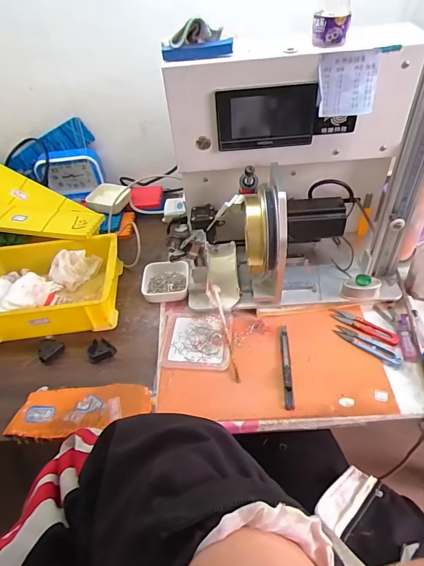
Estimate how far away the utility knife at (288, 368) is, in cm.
53.3
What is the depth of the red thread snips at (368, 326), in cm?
56.7
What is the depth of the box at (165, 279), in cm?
65.7
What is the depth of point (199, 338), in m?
0.569
